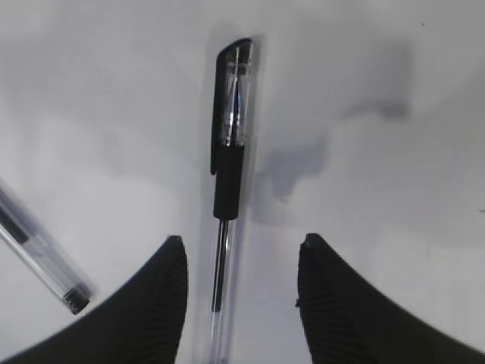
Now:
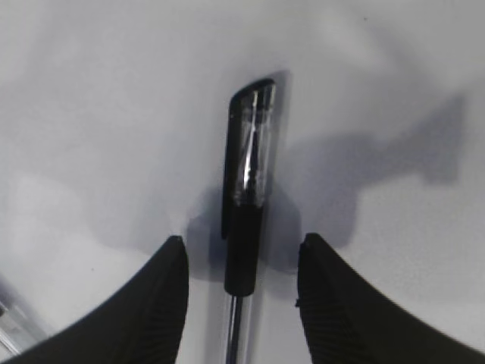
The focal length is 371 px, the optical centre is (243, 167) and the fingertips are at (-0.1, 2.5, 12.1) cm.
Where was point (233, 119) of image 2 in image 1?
[219, 71]
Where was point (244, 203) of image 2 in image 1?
[229, 142]
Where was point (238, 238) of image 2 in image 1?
[224, 173]
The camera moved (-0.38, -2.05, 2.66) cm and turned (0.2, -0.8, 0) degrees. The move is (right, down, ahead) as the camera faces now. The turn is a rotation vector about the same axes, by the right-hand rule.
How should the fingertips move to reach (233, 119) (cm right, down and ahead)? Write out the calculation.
In image 1: (219, 71)
Lens distortion: small
Corrected for the turn = (219, 71) rotated by (-0.2, 0.8, 0) degrees = (224, 72)
Parallax in y = 72 - 119 = -47 px
Pixels from centre = 72 - 167 = -95 px
Depth = (focal length × move down - pixels from centre × move ahead) / parallax = (371 × (-2.05) - (-95) × 2.66) / (-47) = (-760.55 - (-252.7)) / (-47) = -507.85 / (-47) = 10.8 cm
Right of the camera = (x - centre x) × depth / focal length = (233 - 243) × 10.8 / 371 = -0.3 cm
Down from the camera = (y - centre y) × depth / focal length = (119 - 167) × 10.8 / 371 = -1.4 cm
Offset = (right, down, depth) - fingertips = (-0.3, -1.4, 10.8) - (-0.1, 2.5, 12.1) = (-0.2, -3.9, -1.3) cm
Between the fingers? no
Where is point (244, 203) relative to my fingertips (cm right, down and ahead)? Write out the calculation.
In image 1: (229, 142)
Lens distortion: small
Corrected for the turn = (229, 142) rotated by (-0.2, 0.8, 0) degrees = (234, 143)
Parallax in y = 143 - 203 = -60 px
Pixels from centre = 143 - 167 = -24 px
Depth = (focal length × move down - pixels from centre × move ahead) / parallax = (371 × (-2.05) - (-24) × 2.66) / (-60) = (-760.55 - (-63.84)) / (-60) = -696.71 / (-60) = 11.6 cm
Right of the camera = (x - centre x) × depth / focal length = (244 - 243) × 11.6 / 371 = 0.0 cm
Down from the camera = (y - centre y) × depth / focal length = (203 - 167) × 11.6 / 371 = 1.1 cm
Offset = (right, down, depth) - fingertips = (0.0, 1.1, 11.6) - (-0.1, 2.5, 12.1) = (0.1, -1.4, -0.5) cm
Between the fingers? maybe
